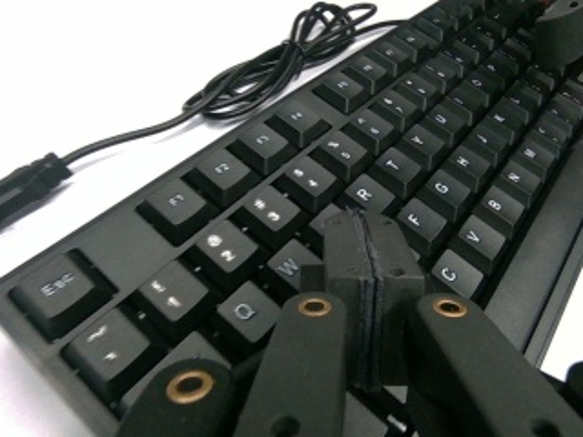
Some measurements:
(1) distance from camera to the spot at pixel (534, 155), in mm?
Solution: 157 millimeters
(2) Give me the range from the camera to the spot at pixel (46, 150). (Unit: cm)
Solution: 15.8 centimeters
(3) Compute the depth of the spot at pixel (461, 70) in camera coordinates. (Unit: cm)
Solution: 18.6 centimeters
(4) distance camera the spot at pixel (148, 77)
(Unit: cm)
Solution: 18.9 centimeters
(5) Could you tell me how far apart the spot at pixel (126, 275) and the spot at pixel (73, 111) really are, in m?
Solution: 0.096 meters
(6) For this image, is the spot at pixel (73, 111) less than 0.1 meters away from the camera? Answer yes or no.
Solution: No
